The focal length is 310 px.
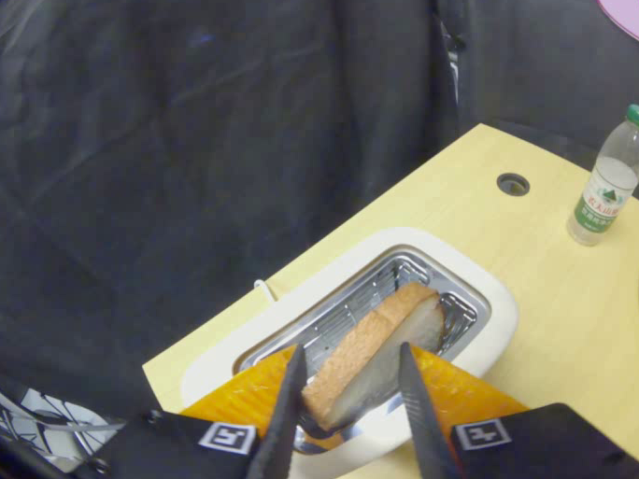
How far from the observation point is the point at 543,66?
0.362 meters

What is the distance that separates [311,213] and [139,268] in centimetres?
40.7

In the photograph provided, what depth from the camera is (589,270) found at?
0.911 ft

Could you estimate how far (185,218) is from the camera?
0.555 m

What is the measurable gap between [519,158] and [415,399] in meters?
0.530

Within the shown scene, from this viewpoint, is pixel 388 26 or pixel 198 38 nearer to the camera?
pixel 198 38

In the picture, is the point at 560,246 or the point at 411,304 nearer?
the point at 411,304

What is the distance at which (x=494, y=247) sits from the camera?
0.348 meters

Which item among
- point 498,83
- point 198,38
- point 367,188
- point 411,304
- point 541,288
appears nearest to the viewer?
point 411,304

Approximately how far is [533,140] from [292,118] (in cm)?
49.7

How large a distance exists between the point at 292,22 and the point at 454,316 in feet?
1.763

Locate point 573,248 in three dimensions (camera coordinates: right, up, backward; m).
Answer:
(0.336, -0.018, -0.307)

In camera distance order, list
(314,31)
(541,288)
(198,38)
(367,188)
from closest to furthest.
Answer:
(541,288), (198,38), (314,31), (367,188)

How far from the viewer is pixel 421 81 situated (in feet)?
1.755

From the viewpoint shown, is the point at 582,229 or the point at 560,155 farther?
the point at 560,155

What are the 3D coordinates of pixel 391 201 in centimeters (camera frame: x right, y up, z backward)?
(10.9, 6.7, -45.2)

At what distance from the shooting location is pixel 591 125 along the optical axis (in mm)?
363

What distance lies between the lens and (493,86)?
0.478m

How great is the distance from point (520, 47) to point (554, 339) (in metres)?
0.573

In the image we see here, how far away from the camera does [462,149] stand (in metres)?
0.496

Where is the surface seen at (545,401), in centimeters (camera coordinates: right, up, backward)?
(22.1, -19.7, -20.4)

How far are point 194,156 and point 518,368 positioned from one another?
23.26 inches

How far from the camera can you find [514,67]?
411 mm
